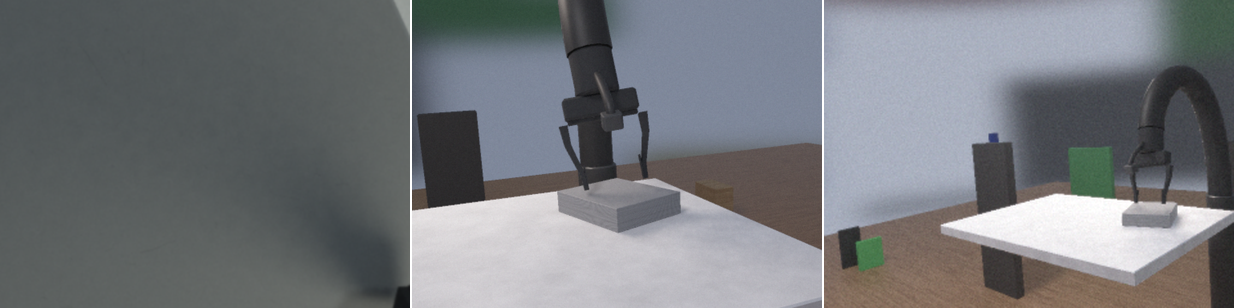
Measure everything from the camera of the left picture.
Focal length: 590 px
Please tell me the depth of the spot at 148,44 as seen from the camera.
~4.0 in
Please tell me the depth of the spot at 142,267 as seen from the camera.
~4.5 in
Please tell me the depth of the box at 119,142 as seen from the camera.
~4.2 in
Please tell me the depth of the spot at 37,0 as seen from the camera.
~4.0 in
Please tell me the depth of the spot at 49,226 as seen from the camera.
~4.4 in
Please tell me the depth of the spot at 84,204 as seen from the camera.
~4.3 in
